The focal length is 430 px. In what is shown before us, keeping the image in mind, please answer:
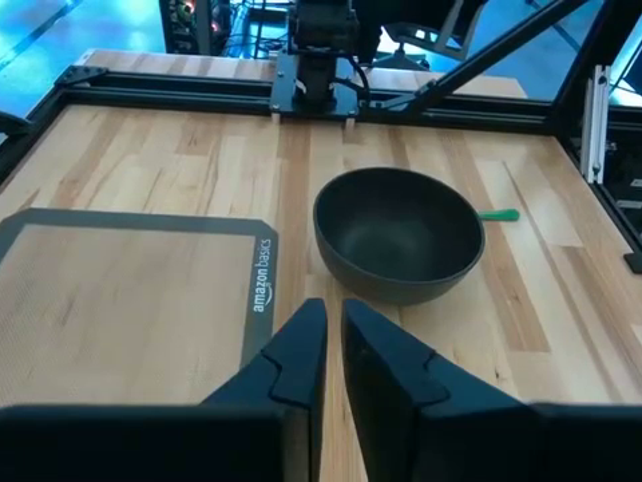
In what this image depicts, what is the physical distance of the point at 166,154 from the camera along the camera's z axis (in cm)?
54.9

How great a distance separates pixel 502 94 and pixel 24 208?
69.8cm

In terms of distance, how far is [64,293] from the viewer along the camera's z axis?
387 millimetres

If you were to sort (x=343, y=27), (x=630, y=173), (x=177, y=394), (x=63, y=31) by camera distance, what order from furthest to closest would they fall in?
(x=63, y=31)
(x=630, y=173)
(x=343, y=27)
(x=177, y=394)

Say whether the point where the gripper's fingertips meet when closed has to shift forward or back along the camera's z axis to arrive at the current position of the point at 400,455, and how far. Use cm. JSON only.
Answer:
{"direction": "back", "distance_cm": 4.3}

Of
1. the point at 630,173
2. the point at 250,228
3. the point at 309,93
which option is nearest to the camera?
the point at 250,228

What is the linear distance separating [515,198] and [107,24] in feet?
10.87

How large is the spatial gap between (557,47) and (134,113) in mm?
3336

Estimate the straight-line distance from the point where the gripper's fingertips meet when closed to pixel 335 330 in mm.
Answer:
286

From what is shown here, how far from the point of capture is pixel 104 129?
22.72 inches

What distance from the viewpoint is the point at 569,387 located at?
37.0 centimetres

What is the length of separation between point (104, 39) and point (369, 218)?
10.089 ft

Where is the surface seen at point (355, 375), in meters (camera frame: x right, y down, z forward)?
(0.007, 0.028, 0.090)

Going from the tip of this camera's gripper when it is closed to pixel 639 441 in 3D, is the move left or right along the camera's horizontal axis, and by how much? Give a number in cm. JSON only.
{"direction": "right", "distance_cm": 2.3}

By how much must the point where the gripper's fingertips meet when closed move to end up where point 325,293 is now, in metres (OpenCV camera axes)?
(0.000, 0.030, 0.306)

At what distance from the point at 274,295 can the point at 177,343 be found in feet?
0.32

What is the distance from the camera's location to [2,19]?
289.9 cm

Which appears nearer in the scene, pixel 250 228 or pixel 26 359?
pixel 26 359

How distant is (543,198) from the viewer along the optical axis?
54.6 centimetres

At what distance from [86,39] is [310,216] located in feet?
10.00

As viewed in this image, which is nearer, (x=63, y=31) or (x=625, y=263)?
(x=625, y=263)

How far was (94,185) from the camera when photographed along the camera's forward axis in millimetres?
496

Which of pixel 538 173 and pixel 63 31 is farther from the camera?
pixel 63 31

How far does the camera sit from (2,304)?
0.37 meters

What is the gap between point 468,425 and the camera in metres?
0.05

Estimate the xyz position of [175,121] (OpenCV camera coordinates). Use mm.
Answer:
(-206, -170, 604)

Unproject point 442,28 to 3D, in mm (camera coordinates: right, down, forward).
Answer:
(541, -954, 1981)
